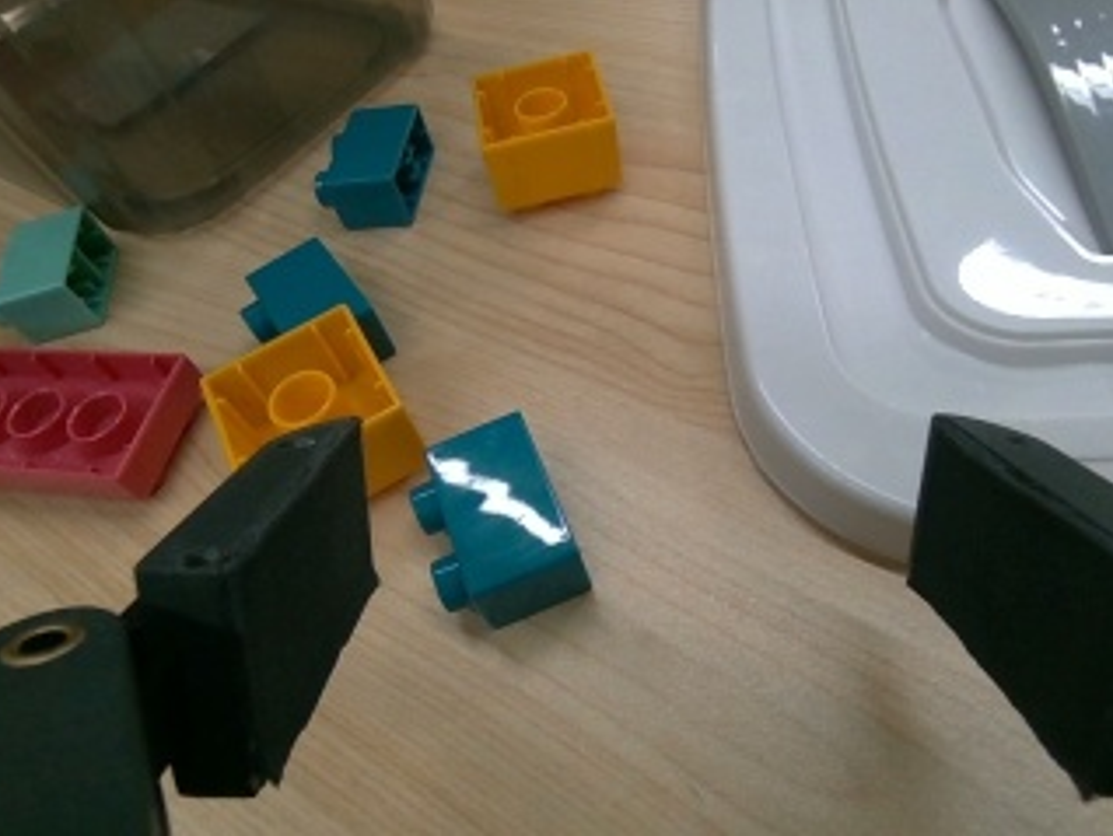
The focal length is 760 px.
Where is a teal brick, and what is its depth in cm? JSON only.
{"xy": [505, 519], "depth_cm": 12.8}
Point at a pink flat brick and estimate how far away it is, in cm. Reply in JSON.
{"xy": [40, 421], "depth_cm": 16.9}
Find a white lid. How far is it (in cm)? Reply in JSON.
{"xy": [1027, 243], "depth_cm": 15.2}
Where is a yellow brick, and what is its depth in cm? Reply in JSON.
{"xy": [309, 397], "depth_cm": 14.6}
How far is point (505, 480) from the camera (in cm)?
13.3
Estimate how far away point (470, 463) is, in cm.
13.6
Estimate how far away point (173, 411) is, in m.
0.161
